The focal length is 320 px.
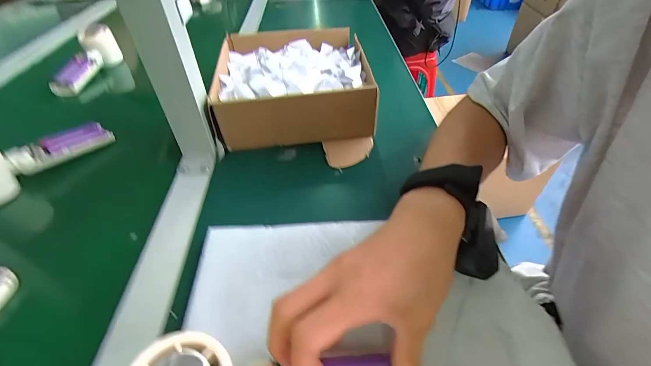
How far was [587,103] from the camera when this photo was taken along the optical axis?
23.8 cm

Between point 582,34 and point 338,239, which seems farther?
point 338,239

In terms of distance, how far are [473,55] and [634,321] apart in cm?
252.0

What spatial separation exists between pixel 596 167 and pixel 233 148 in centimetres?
36.9

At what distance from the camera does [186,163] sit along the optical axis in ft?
1.306

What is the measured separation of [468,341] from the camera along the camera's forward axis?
9.30 inches

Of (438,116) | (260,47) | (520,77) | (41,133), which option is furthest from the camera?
(438,116)

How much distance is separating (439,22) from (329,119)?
1.095 m

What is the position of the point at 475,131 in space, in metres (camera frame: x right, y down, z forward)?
(0.149, -0.051, 0.316)

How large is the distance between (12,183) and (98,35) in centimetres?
35.2

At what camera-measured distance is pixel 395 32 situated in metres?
1.162

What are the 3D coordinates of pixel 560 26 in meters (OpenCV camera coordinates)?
(0.173, -0.115, 0.234)

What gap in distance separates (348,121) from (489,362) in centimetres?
28.2

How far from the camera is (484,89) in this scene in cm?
33.5

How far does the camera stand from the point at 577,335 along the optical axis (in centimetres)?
25.4

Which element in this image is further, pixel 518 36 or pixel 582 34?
pixel 518 36

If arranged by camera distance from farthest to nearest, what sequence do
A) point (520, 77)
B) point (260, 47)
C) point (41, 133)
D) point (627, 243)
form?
point (41, 133)
point (260, 47)
point (520, 77)
point (627, 243)

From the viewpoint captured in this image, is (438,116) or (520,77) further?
(438,116)

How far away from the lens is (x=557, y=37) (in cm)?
24.0

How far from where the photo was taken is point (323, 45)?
0.512 m

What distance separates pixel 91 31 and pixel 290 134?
0.481 m

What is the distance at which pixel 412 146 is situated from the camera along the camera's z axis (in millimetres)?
410

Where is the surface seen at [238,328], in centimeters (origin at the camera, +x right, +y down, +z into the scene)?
(-6.7, 11.2, 24.5)
